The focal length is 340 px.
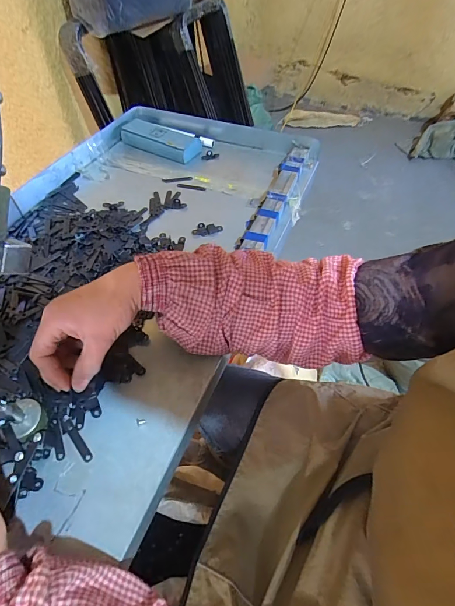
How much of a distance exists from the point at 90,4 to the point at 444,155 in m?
2.107

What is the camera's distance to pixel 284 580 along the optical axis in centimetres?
43.0

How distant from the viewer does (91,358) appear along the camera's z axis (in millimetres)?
324

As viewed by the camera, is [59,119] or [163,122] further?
[59,119]

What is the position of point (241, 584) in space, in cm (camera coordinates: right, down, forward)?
(1.9, 38.3, 45.9)

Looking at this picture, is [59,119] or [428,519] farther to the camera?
[59,119]

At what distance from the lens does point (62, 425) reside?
34.4 cm

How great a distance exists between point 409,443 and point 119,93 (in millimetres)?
1868

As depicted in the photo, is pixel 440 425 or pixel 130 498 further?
pixel 130 498

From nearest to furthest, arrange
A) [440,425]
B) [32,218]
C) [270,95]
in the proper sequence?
[440,425] < [32,218] < [270,95]

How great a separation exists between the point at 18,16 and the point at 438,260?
1.470 meters

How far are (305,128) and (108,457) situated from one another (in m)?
2.544

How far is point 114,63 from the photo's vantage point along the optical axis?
142.1 centimetres

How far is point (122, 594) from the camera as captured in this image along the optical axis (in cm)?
25.0

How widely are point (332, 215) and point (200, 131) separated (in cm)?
130.4

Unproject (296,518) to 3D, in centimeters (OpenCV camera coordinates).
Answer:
(9.4, 29.5, 46.2)

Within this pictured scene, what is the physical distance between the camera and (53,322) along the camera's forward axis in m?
0.307

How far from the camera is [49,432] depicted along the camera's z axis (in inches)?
13.23

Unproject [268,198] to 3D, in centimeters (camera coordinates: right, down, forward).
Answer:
(6.4, -16.5, 53.7)

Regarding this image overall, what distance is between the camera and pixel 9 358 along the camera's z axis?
15.22 inches

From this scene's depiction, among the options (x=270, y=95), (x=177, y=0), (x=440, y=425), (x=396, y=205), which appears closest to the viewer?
(x=440, y=425)

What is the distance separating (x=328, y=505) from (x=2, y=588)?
349 millimetres

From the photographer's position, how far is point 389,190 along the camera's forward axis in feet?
6.569
